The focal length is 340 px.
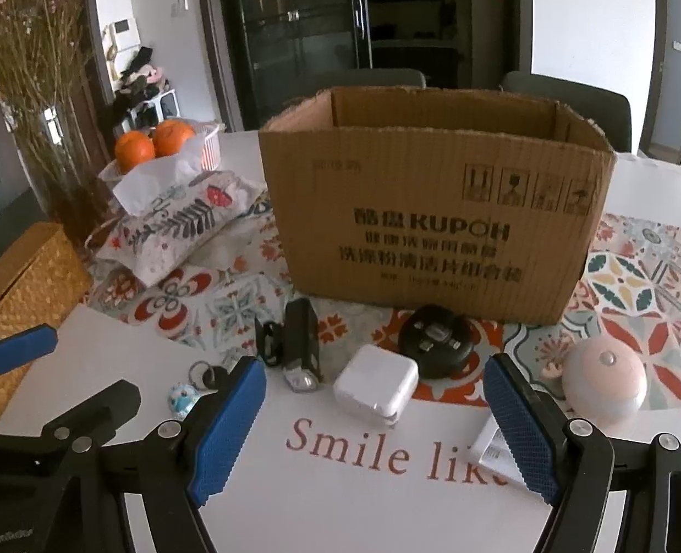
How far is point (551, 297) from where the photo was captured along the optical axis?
213 mm

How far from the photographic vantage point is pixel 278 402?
0.231m

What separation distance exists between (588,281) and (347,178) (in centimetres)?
25.2

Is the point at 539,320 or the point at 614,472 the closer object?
the point at 614,472

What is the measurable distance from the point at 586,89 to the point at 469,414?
34.06 inches

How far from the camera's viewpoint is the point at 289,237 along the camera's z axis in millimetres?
260

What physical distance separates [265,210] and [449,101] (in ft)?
0.896

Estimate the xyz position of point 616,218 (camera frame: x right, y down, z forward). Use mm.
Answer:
(361, -76, 334)

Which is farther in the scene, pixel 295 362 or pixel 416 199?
pixel 295 362

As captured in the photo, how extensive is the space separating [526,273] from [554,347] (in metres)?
0.074

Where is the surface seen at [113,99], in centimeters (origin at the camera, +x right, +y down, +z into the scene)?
(-136.8, -101.2, 145.6)

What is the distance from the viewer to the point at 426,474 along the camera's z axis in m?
0.177

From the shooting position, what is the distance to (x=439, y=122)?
0.950ft

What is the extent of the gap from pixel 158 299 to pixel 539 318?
0.371 meters

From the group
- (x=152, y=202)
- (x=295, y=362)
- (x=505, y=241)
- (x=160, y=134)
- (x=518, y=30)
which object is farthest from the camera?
(x=518, y=30)

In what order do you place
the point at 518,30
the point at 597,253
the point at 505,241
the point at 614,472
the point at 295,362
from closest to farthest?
the point at 614,472 < the point at 505,241 < the point at 295,362 < the point at 597,253 < the point at 518,30

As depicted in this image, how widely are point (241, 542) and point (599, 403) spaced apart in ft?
0.795

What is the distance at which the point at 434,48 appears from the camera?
2.411 meters

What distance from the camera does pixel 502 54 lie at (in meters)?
1.209

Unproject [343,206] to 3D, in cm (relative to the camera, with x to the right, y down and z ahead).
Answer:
(0.2, -4.6, 22.3)

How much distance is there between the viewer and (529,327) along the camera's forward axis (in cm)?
24.3

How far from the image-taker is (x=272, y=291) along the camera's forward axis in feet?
1.052

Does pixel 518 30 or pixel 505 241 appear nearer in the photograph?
pixel 505 241
